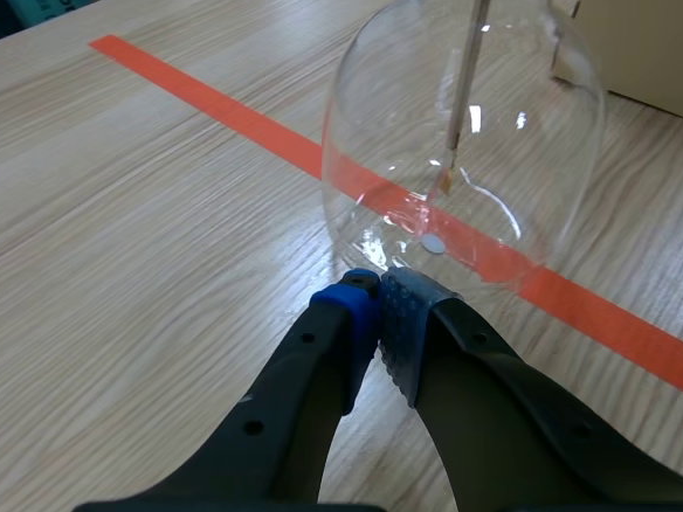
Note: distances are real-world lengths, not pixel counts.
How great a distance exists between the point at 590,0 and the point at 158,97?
0.820ft

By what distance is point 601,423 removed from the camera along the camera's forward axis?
67 millimetres

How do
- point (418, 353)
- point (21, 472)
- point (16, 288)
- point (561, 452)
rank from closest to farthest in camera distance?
point (561, 452)
point (418, 353)
point (21, 472)
point (16, 288)

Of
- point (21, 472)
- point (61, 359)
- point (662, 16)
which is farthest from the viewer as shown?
point (662, 16)

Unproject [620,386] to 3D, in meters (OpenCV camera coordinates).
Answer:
(0.096, 0.045, 0.155)

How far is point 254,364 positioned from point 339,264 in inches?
2.14

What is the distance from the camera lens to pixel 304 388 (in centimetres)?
7.6

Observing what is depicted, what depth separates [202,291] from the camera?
0.619ft

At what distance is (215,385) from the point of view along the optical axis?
6.40 inches

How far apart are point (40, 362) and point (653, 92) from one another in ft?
1.057

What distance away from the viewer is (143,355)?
0.562 feet

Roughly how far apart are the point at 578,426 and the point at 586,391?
0.103m

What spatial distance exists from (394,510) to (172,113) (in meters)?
0.240

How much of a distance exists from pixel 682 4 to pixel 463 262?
171 mm

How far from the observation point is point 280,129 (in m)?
0.257

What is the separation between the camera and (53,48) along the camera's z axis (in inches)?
13.06

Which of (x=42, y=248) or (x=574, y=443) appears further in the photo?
(x=42, y=248)

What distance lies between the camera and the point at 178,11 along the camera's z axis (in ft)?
1.185

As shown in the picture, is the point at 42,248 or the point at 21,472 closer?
the point at 21,472

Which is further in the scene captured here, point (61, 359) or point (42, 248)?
point (42, 248)

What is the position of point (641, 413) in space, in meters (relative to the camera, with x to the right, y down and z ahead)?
(0.099, 0.052, 0.149)

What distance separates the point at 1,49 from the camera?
1.095 ft

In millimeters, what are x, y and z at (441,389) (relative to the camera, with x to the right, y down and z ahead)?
(22, 29, 98)
